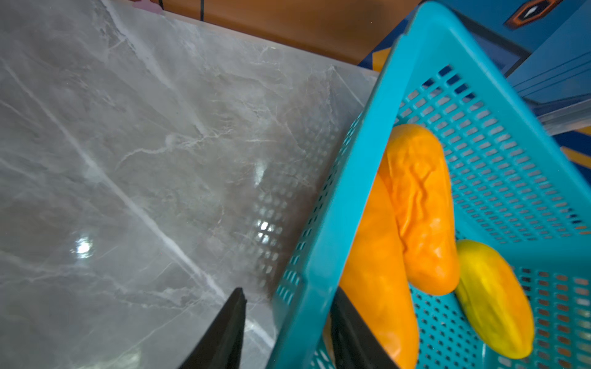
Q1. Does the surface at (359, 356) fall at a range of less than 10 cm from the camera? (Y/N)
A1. Y

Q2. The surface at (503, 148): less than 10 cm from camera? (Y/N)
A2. N

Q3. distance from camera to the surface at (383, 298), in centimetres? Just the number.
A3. 12.0

